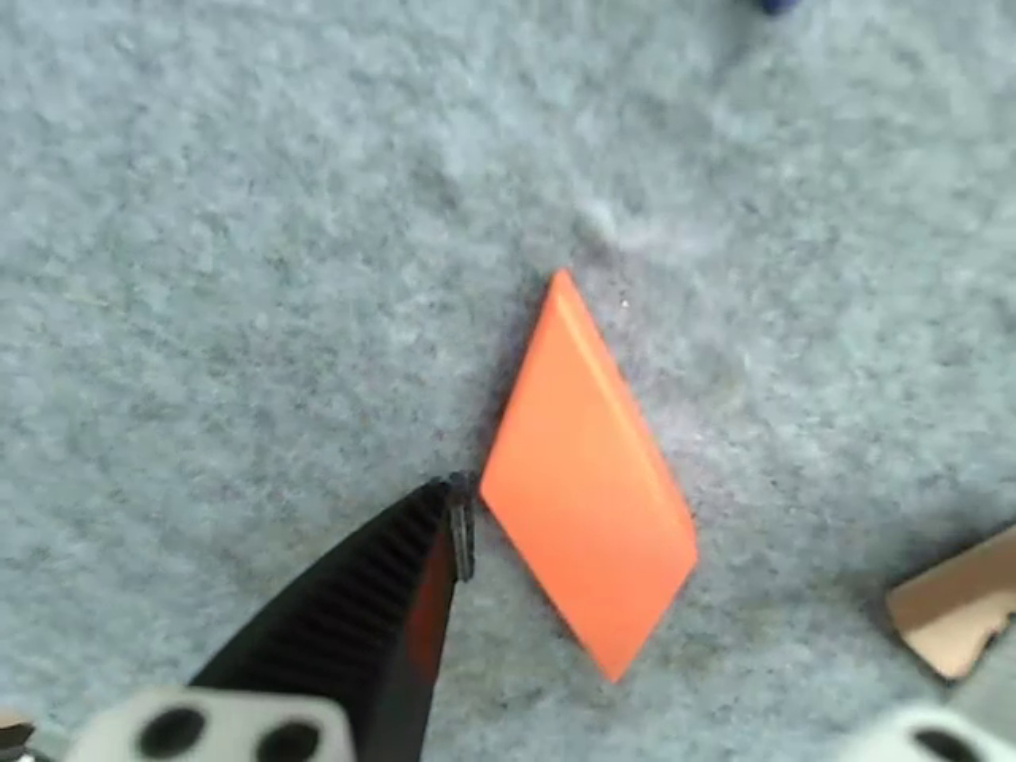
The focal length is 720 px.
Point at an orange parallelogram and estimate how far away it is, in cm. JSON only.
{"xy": [588, 484], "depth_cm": 10.2}
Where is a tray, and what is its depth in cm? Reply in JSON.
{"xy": [956, 604], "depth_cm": 10.8}
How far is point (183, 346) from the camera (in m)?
0.109
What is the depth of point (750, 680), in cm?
13.4
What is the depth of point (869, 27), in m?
0.079
